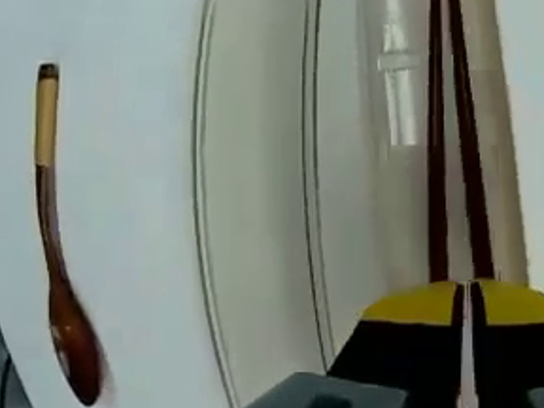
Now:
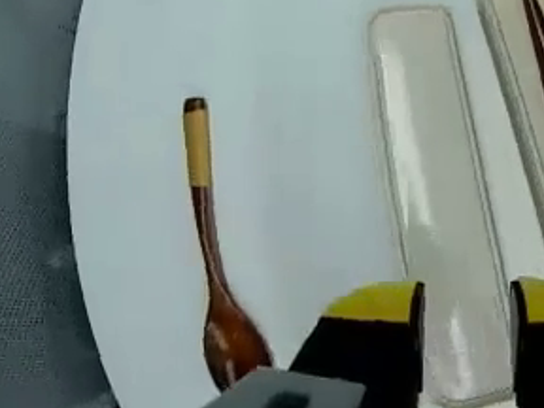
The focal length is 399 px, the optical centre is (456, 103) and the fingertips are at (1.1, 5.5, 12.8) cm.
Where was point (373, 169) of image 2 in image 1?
[184, 157]
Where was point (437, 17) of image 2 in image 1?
out of view
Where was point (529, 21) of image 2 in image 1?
out of view
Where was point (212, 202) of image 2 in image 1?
[53, 184]
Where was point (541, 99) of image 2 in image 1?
[424, 77]
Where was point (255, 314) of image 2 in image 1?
[86, 308]
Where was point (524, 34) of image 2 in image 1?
out of view
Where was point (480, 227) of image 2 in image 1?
[297, 232]
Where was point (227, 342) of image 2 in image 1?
[61, 334]
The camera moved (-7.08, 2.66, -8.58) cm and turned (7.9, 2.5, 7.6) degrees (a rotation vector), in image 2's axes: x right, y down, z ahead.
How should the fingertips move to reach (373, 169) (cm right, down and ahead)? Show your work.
Match in image 1: (184, 157)
Lens distortion: too large to triangulate
Estimated depth ≈ 21.5 cm
Right of the camera = (x - centre x) * depth / focal length = (373 - 456) * 21.5 / 399 = -4.5 cm
Down from the camera = (y - centre y) * depth / focal length = (169 - 103) * 21.5 / 399 = 3.6 cm
Offset = (right, down, depth) - fingertips = (-4.5, 3.6, 21.5) - (1.1, 5.5, 12.8) = (-5.6, -1.9, 8.7) cm
Between the fingers? no
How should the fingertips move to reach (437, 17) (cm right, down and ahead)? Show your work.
Match in image 1: out of view, so can't triangulate
Estimated depth ≈ 25.1 cm
Right of the camera = (x - centre x) * depth / focal length = (437 - 456) * 25.1 / 399 = -1.2 cm
Down from the camera = (y - centre y) * depth / focal length = (17 - 103) * 25.1 / 399 = -5.4 cm
Offset = (right, down, depth) - fingertips = (-1.2, -5.4, 25.1) - (1.1, 5.5, 12.8) = (-2.3, -10.9, 12.3) cm
Between the fingers? no
